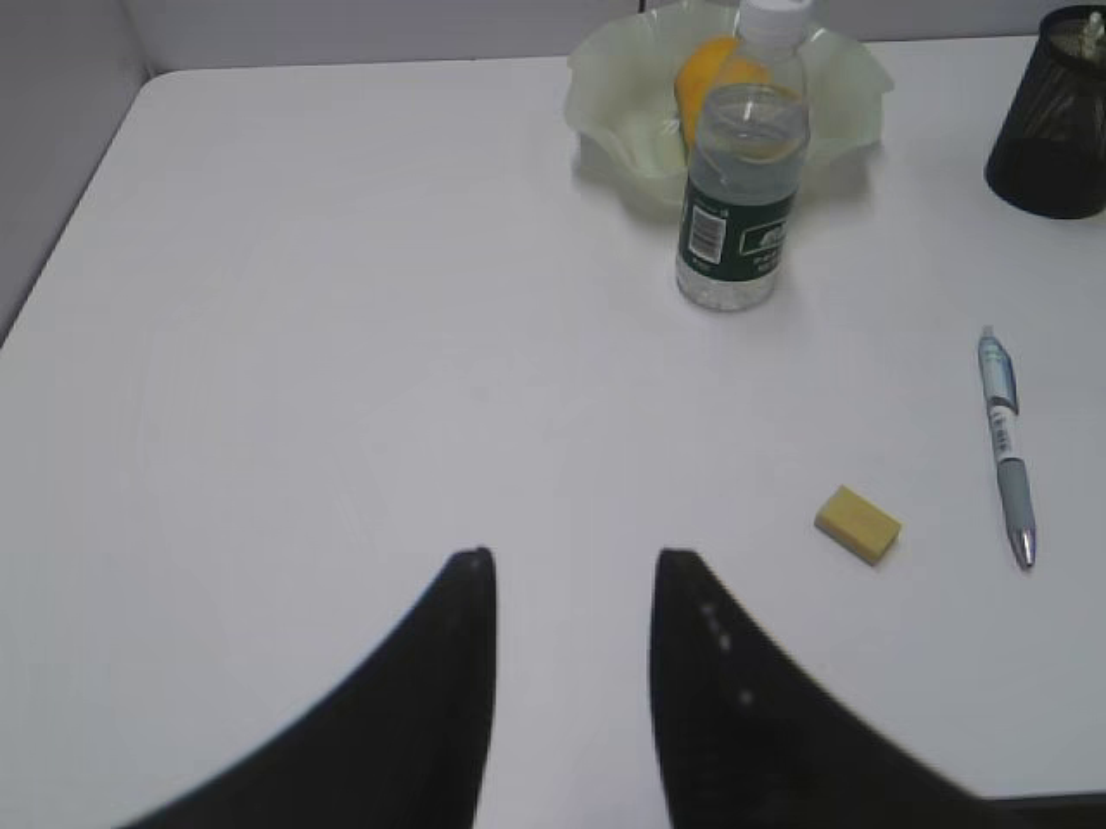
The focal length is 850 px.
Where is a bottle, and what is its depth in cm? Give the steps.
Location: (754, 120)
Edge pixels: (695, 140), (803, 164)
Apparent size = √((803 - 695)² + (164 - 140)²) = 111 px
Physical size ≈ 5.5 cm
Depth = focal length · physical size / apparent size = 850 · 5.5 / 111 = 42.1 cm
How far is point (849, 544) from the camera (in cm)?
38.8
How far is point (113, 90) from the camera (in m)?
0.63
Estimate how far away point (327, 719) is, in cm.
7.7
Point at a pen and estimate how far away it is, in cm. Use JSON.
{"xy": [996, 370], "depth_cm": 44.7}
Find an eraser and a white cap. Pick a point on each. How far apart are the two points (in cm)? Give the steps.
Eraser: at (858, 525), depth ≈ 38.6 cm
White cap: at (778, 26), depth ≈ 38.1 cm
Gap in the image plane ≈ 22.6 cm
Depth gap = 38.6 - 38.1 = 0.5 cm
Straight-line distance = √(gap in the image plane² + depth gap²) = √(22.6² + 0.5²) = 22.6 cm
